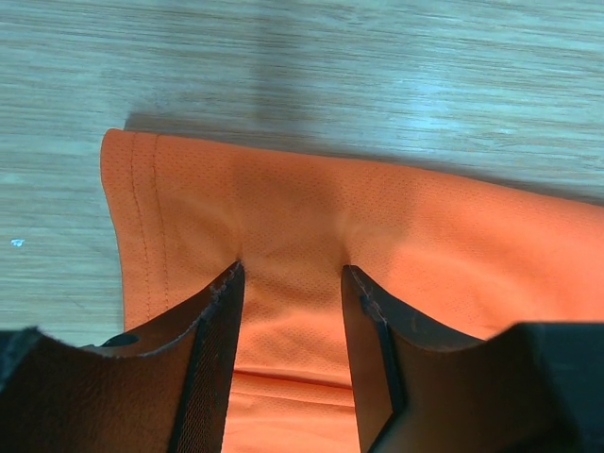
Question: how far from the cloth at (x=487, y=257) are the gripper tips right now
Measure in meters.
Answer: About 0.079 meters

